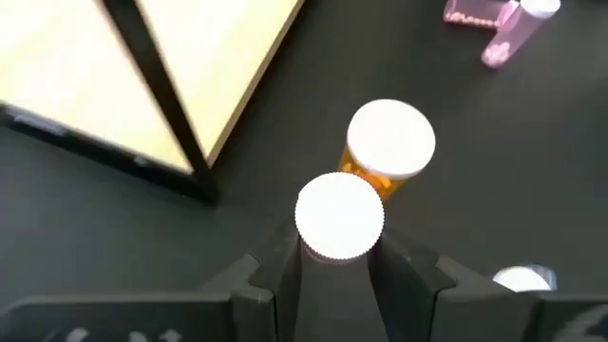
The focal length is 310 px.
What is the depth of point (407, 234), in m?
0.204
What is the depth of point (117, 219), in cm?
19.0
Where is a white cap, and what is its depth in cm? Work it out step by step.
Pixel: (391, 136)
Opposite edges: (351, 119), (430, 158)
Apparent size = √((430 − 351)² + (158 − 119)²) = 88 px
Physical size ≈ 4.5 cm
Depth = focal length × physical size / apparent size = 310 × 4.5 / 88 = 15.9 cm
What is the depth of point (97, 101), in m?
0.174
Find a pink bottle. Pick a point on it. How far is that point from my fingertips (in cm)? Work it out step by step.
Where the fingertips would meet: at (335, 227), depth ≈ 11.0 cm
Pink bottle: at (501, 44), depth ≈ 26.5 cm
Ahead = object depth − fingertip depth = 26.5 − 11.0 = 15.5 cm
Right of the fingertips ≈ 15.9 cm
Down from the fingertips ≈ -13.2 cm
Total distance = √(ahead² + right² + down²) = √(15.5² + 15.9² + (-13.2)²) = 25.8 cm
